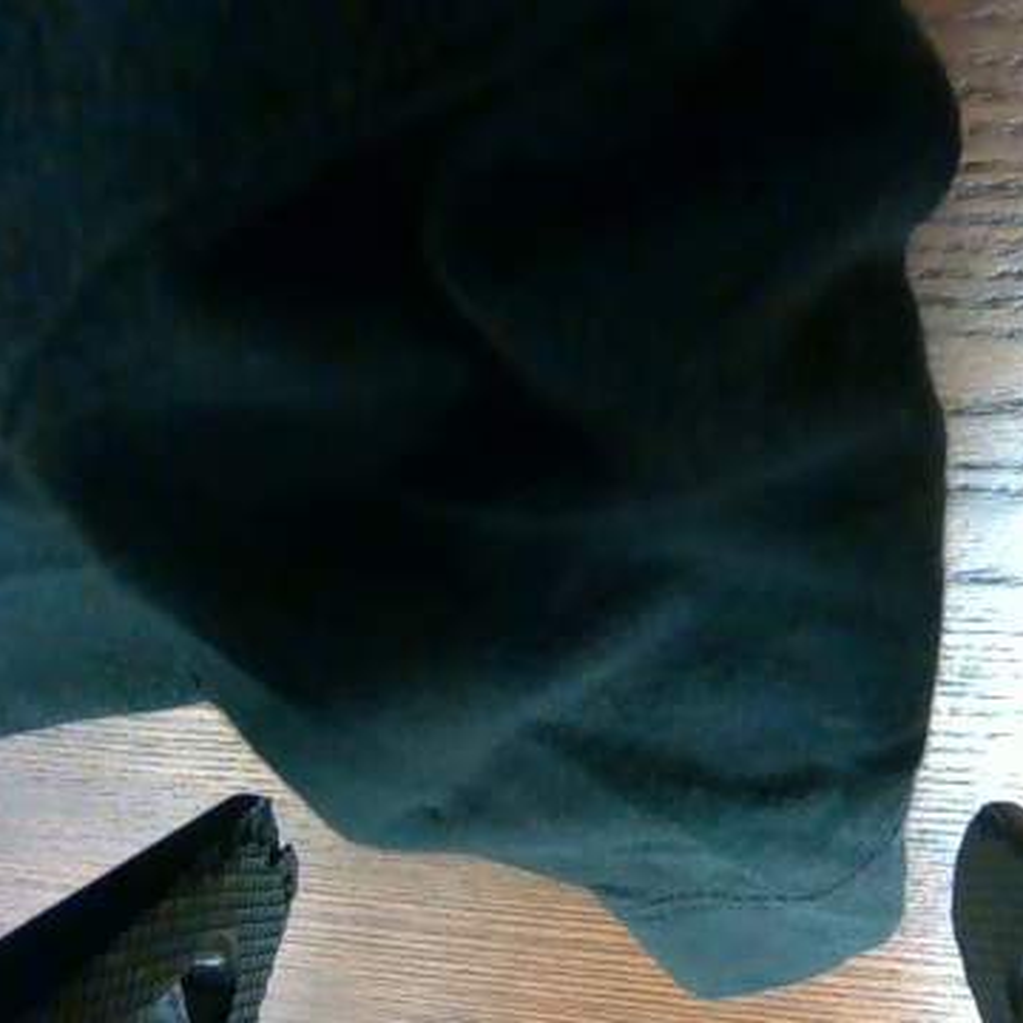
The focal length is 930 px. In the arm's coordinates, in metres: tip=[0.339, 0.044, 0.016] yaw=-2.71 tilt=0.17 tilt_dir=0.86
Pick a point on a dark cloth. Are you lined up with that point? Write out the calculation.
Dark cloth: at (328, 385)
Going straight down, the gripper lands at: (624, 817)
Offset right in the picture ≈ -0.027 m
Offset up in the picture ≈ 0.047 m
Picture right, in the arm's axes = (cos(yaw), sin(yaw)) = (cos(-2.71), sin(-2.71)) = (-0.908, -0.418)
Picture up, in the arm's axes = (-sin(yaw), cos(yaw)) = (0.418, -0.908)
Move = offset right × picture right + offset up × picture up = -0.027 × (-0.908, -0.418) + 0.047 × (0.418, -0.908) = (0.044, -0.031) m
New position = tip + move = (0.339, 0.044) + (0.044, -0.031) = (0.383, 0.013) m
Length of the move = √(0.044² + (-0.031)²) = 0.054 m
Lined up (within 0.02 m)? 0.054 ≥ 0.02, so no
